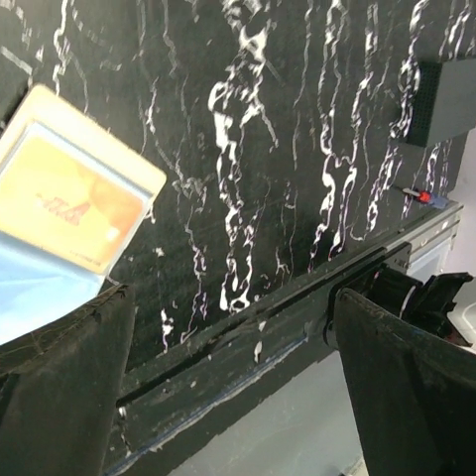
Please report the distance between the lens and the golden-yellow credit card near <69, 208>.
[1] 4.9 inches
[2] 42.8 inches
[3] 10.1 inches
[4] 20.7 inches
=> [3] 10.1 inches
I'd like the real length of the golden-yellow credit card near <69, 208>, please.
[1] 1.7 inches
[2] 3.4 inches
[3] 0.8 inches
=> [2] 3.4 inches
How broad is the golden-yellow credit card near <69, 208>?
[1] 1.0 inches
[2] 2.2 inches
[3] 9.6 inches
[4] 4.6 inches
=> [2] 2.2 inches
